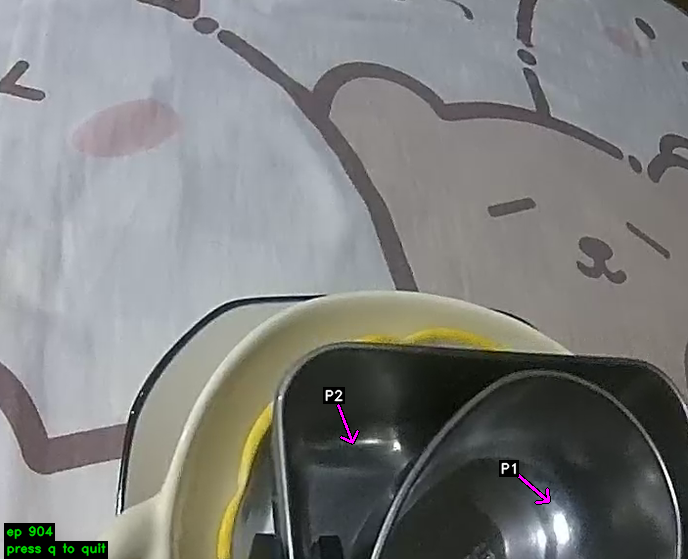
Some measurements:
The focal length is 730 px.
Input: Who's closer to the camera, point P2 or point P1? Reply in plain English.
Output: That's point P2.
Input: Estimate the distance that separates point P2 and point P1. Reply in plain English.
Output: Straight line: 6.7 cm.
